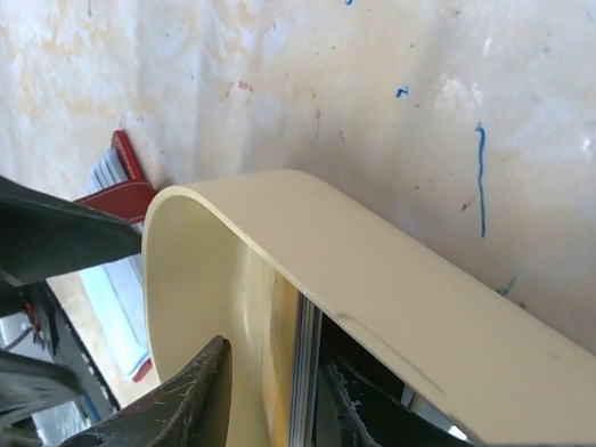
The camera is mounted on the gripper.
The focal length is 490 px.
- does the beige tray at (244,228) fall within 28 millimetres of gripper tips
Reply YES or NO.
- NO
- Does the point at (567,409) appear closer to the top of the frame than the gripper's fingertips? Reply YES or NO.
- NO
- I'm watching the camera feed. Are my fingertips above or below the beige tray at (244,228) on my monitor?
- below
